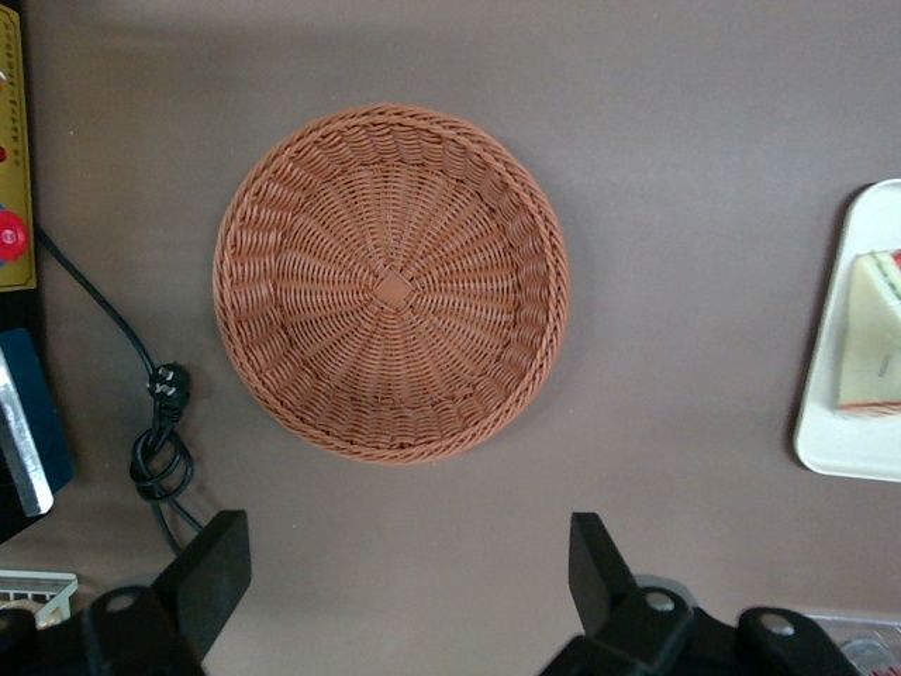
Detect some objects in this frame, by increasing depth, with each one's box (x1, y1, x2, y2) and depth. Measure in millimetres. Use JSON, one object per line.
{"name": "cake slice", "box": [838, 251, 901, 415], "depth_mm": 479}
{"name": "round wicker basket", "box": [214, 106, 569, 465], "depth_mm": 484}
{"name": "white rectangular plate", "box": [794, 179, 901, 482], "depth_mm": 506}
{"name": "black power cable", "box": [35, 227, 203, 555], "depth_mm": 542}
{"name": "white plastic basket", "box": [0, 569, 77, 627], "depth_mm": 560}

